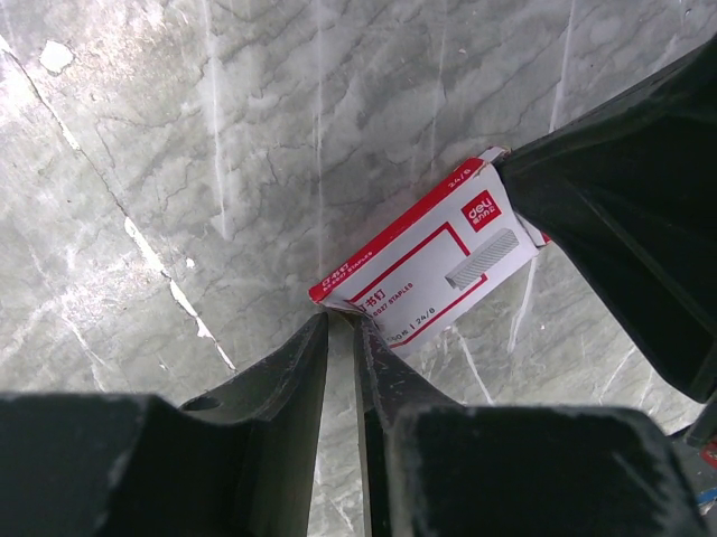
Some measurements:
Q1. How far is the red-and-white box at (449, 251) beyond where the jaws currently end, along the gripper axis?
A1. 1.3 centimetres

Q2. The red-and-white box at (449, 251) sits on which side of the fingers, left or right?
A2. right

